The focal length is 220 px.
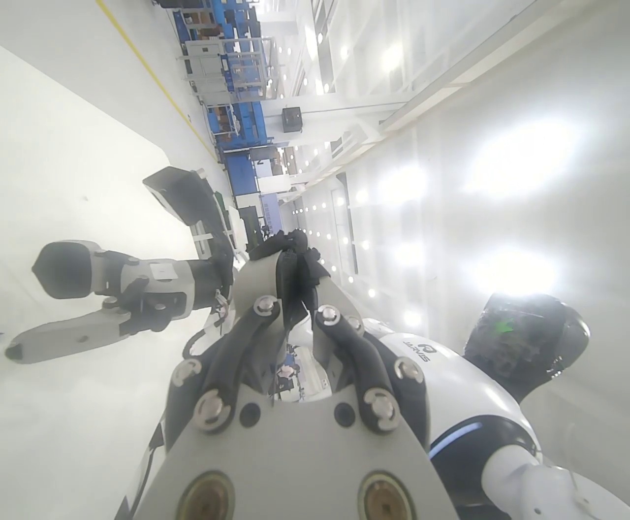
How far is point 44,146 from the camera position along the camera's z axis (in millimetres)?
307

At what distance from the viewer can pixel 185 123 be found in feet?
11.35

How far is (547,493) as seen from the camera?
0.28 metres

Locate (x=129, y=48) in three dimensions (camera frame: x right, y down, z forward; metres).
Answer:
(-1.675, -2.015, 2.118)

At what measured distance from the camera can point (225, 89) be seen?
442.6 centimetres

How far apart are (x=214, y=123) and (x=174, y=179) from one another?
19.517ft

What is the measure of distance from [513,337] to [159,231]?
34.70 inches

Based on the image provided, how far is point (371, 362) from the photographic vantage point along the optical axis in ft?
0.24

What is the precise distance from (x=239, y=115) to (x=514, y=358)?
5.92 meters

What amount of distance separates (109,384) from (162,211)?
17.50 inches

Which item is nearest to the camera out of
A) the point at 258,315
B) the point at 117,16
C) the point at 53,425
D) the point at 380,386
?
the point at 380,386

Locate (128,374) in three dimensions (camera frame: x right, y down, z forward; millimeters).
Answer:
(-287, 190, 361)

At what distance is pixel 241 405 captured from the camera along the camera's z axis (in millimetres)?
64

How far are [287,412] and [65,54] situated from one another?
2257mm

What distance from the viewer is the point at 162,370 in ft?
1.49

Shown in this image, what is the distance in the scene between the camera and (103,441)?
0.29m

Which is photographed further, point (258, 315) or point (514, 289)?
point (514, 289)

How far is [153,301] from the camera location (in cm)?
19.2

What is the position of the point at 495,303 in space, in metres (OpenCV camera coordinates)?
(0.491, 0.115, 0.559)

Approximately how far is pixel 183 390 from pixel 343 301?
0.07 metres

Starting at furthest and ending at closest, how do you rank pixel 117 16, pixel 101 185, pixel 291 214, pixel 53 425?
pixel 291 214
pixel 117 16
pixel 101 185
pixel 53 425

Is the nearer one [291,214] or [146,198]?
[146,198]

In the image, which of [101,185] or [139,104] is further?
[139,104]
